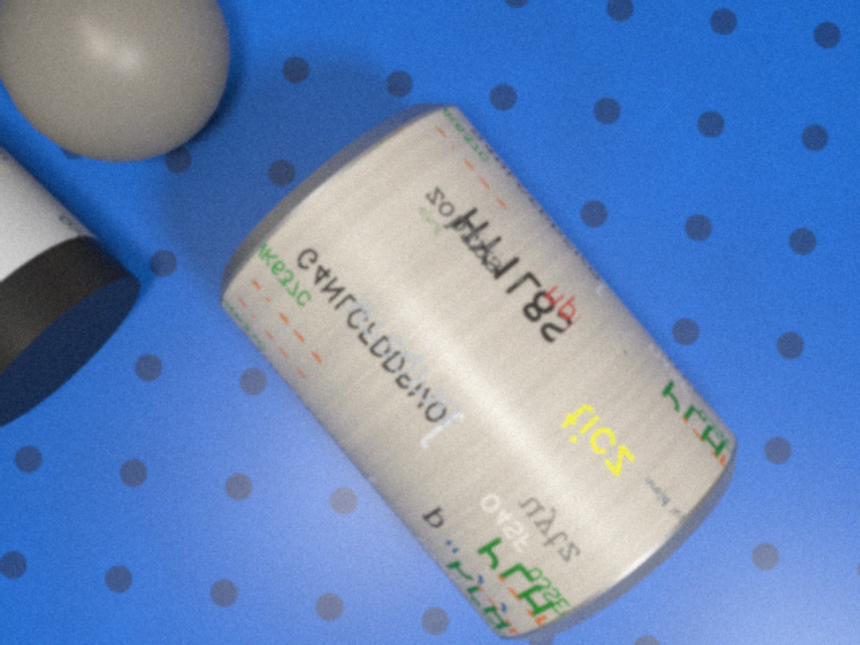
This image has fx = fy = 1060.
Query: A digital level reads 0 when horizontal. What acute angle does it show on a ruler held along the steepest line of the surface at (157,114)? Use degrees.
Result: Around 63°.
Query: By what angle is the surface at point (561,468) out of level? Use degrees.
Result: Around 0°.
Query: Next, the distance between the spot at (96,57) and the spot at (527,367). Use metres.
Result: Around 0.120 m.
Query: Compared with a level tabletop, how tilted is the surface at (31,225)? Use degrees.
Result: Around 52°.
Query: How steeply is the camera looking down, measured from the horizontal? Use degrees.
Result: Around 88°.
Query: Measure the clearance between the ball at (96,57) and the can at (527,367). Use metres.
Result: Around 0.037 m.
